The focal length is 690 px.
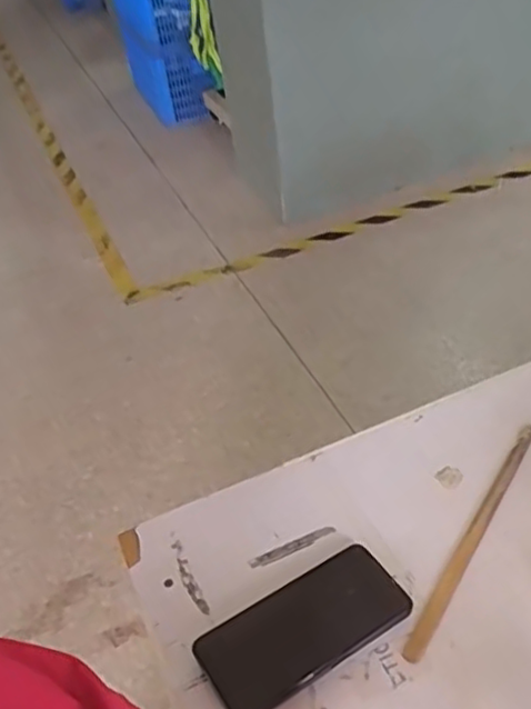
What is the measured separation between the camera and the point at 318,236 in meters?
2.422

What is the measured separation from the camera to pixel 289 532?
2.007ft

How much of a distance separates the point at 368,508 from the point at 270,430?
123.0 centimetres

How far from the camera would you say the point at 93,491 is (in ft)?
5.645

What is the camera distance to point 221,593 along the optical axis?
1.883ft

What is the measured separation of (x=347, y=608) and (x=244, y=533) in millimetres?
125

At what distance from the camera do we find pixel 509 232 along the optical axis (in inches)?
88.23

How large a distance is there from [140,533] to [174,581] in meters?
0.062

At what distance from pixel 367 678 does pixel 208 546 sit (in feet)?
0.607

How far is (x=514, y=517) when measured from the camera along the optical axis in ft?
1.955

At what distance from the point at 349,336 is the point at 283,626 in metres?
1.535

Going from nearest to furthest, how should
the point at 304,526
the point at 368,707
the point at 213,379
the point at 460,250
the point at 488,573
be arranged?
the point at 368,707
the point at 488,573
the point at 304,526
the point at 213,379
the point at 460,250

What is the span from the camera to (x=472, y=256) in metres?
2.201

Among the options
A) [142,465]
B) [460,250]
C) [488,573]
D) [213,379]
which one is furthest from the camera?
[460,250]

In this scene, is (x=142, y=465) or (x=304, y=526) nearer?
(x=304, y=526)

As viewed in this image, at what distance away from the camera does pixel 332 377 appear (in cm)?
193.1

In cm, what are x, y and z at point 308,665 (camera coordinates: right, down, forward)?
(3.2, 23.5, 50.6)

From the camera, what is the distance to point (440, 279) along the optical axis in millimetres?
2131

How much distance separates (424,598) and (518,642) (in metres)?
0.079

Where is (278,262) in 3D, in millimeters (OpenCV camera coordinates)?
(46, -301, 2354)

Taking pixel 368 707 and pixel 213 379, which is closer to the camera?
pixel 368 707

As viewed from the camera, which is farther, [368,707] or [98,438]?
[98,438]

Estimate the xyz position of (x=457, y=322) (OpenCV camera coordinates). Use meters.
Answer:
(0.565, -0.092, 2.023)
